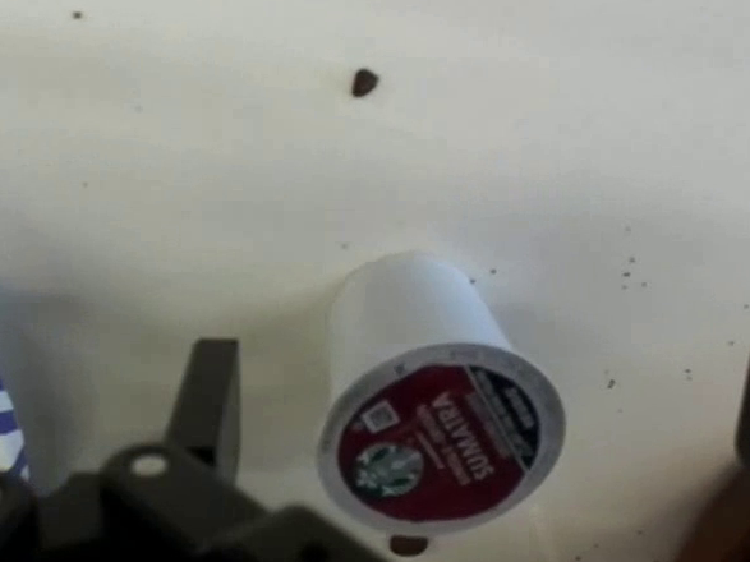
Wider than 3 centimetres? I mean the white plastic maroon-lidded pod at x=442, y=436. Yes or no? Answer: Yes
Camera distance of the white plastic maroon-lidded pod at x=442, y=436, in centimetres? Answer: ~18.3 centimetres
